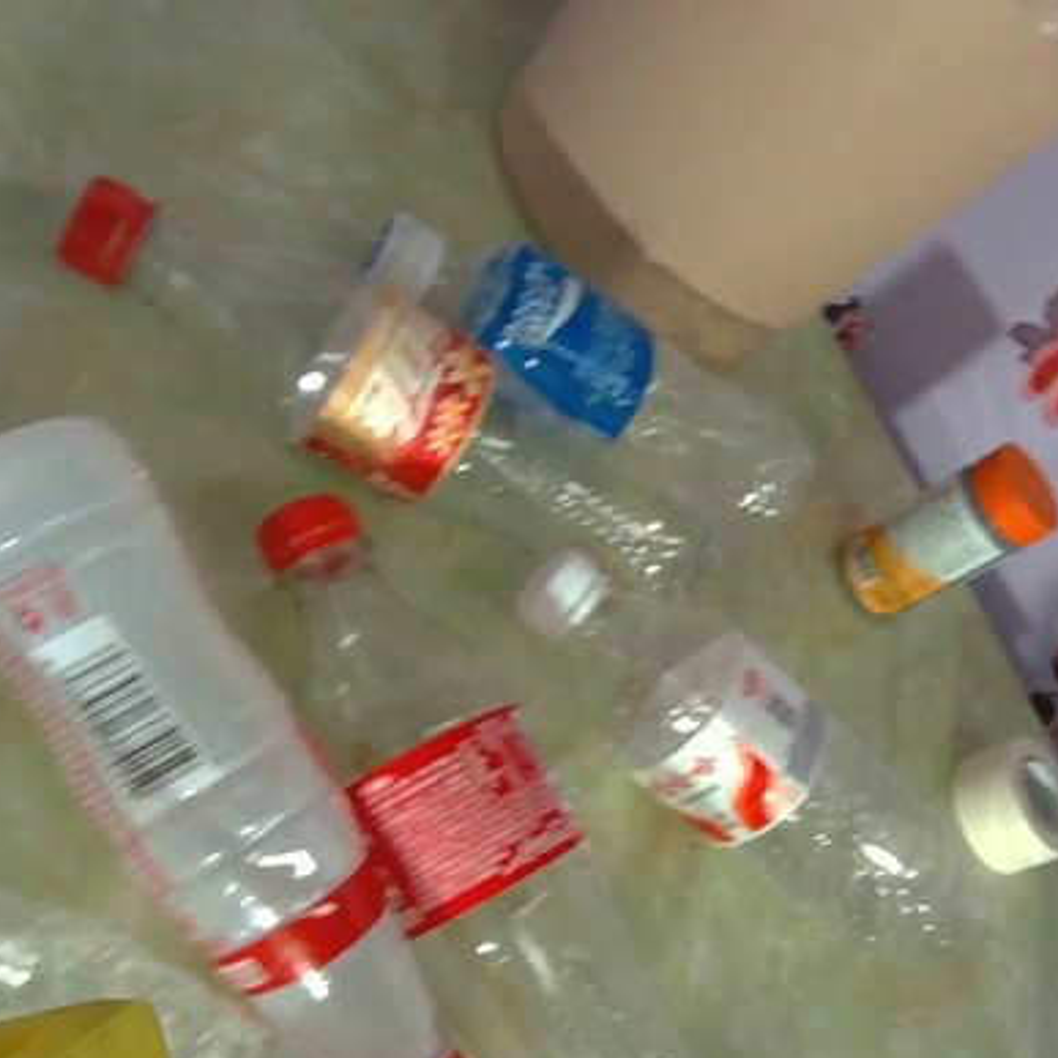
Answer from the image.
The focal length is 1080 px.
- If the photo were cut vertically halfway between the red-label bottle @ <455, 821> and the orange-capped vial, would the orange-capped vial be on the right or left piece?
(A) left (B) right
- B
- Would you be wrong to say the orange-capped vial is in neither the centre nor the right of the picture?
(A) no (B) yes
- B
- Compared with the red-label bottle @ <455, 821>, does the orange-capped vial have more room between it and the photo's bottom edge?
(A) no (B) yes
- B
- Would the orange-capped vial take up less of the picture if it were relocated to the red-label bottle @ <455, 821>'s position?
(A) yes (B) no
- B
